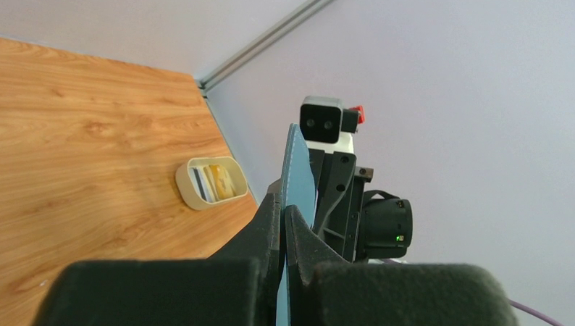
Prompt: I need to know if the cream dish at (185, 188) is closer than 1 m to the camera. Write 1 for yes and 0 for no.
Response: 1

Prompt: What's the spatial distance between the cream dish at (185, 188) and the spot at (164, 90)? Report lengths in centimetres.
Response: 26.3 cm

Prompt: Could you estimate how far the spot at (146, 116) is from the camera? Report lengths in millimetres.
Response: 638 mm

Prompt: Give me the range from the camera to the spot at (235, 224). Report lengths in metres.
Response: 0.725 m

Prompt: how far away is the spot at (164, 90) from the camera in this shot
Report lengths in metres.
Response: 0.728 m

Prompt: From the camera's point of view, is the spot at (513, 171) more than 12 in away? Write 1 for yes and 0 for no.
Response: 1

